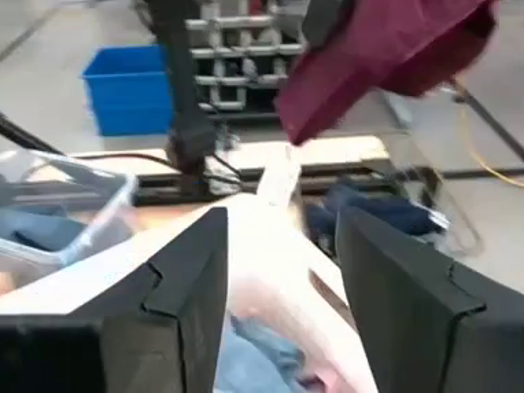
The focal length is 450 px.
(1) what in-plane offset gets the end effector aligned with the maroon cloth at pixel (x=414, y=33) in the wrist cam view
Measure in meters.
Solution: That's 0.113 meters to the right and 0.022 meters up.
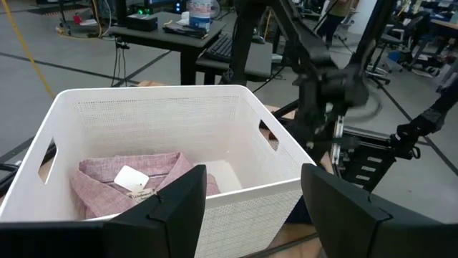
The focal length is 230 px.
(2) what in-plane offset gets the end effector aligned with the cloth at pixel (x=102, y=196) in the wrist cam view
Measure in meters.
Solution: That's 0.223 meters to the left and 0.176 meters down.
